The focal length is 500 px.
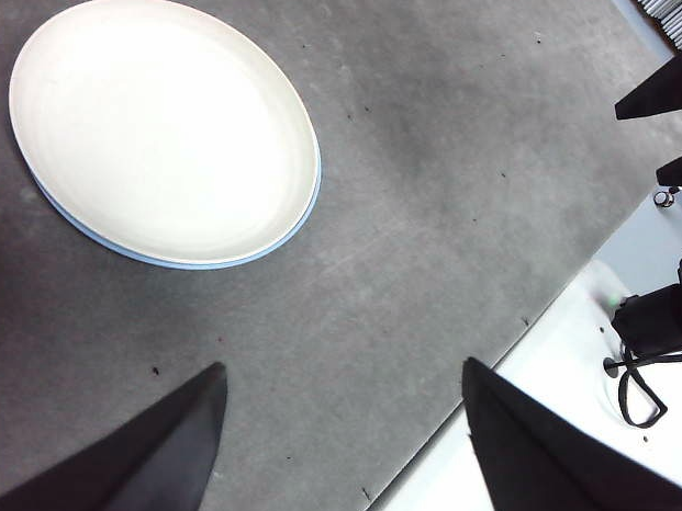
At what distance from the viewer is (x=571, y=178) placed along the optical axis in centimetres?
58.0

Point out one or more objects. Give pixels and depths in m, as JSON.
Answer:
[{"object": "white plate", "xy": [164, 127], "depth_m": 0.367}, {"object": "blue plate", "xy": [186, 262], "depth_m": 0.324}]

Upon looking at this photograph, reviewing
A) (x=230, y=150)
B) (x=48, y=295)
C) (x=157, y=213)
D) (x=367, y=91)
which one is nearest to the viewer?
(x=48, y=295)

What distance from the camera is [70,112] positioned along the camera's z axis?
33.0 cm

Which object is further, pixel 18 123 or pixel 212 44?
pixel 212 44

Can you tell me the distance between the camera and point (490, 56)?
23.65 inches

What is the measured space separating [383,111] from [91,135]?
0.853 feet

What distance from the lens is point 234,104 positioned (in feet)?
1.31

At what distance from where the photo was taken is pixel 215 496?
0.965ft

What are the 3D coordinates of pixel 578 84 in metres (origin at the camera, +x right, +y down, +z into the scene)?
(0.318, -0.229, 0.668)

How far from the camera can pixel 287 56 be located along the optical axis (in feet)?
1.49

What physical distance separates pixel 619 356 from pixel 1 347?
1.687 ft

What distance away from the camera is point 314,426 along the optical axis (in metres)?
0.34

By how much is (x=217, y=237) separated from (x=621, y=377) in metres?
0.40

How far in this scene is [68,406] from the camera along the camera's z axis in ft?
0.92

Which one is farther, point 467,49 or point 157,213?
point 467,49

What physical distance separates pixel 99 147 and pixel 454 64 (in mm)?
393

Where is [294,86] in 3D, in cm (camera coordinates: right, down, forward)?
(-4.1, -15.1, 44.5)
